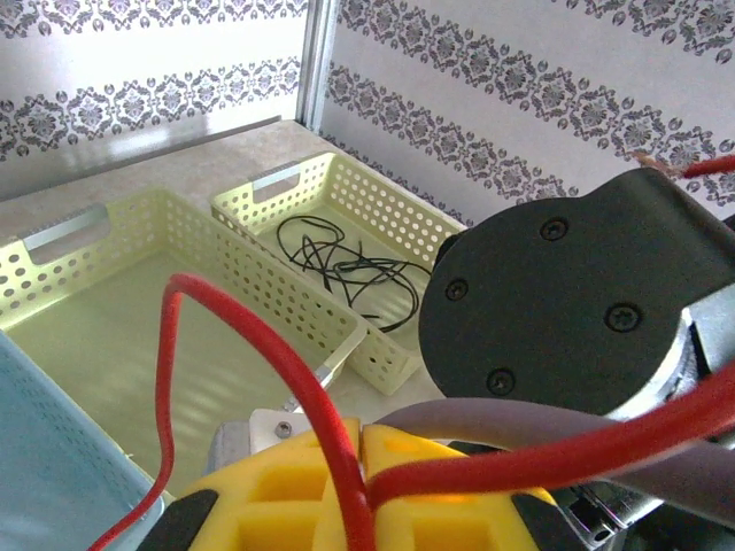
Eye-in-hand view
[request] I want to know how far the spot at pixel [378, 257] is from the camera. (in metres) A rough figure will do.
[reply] It's 0.59 m away.
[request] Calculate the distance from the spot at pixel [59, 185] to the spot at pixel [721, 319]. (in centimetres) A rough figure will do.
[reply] Roughly 71 cm in a straight line.
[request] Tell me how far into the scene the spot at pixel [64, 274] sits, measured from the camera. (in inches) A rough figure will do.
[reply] Close to 17 in.
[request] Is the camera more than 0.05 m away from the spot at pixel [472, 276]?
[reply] yes
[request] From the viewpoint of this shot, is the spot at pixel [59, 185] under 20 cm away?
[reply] no
